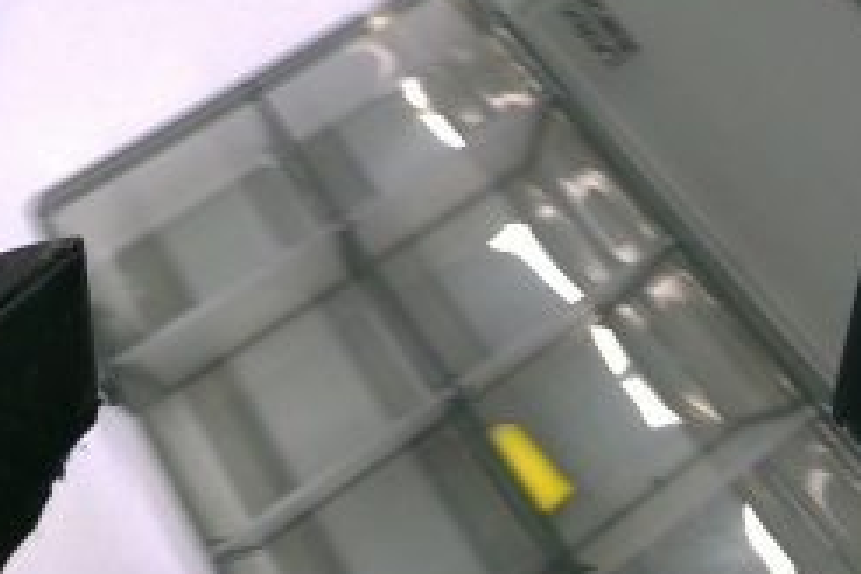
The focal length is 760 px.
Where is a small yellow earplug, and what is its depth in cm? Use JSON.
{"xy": [544, 484], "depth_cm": 19.1}
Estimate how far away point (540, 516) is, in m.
0.197
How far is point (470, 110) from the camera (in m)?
0.244
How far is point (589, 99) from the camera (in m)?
0.230
